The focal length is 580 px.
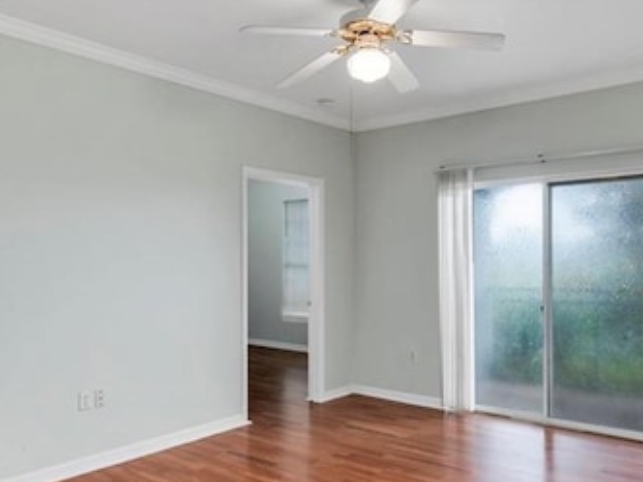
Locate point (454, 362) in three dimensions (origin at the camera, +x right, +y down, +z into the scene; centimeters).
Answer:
(119, 110, 516)

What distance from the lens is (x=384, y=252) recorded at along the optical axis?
5.81 meters

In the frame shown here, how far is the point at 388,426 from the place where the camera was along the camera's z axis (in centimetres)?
475

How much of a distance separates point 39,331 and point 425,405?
337cm

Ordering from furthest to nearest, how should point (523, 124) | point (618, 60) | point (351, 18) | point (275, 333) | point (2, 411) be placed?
1. point (275, 333)
2. point (523, 124)
3. point (618, 60)
4. point (2, 411)
5. point (351, 18)

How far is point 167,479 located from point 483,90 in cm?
378

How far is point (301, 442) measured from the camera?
437cm

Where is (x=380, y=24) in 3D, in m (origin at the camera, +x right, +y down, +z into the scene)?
(0.29, -1.04, 2.83)

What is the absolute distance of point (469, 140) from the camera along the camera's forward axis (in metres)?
5.24

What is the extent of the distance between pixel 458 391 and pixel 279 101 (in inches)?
119

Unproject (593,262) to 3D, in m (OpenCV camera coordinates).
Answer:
(2.14, 0.17, 4.50)

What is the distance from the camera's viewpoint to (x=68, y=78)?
12.6 ft

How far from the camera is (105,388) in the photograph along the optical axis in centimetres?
395

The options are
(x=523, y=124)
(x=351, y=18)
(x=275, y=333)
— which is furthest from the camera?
(x=275, y=333)

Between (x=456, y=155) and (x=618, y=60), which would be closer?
(x=618, y=60)

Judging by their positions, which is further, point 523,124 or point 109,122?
point 523,124

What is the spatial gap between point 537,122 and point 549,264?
1178 mm

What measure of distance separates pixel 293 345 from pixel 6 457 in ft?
18.0

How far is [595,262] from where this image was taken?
14.7 ft

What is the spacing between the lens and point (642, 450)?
404 cm

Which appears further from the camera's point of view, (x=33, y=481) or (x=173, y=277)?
(x=173, y=277)

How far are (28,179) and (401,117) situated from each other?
3.36 m

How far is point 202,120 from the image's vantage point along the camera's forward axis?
4.63 meters
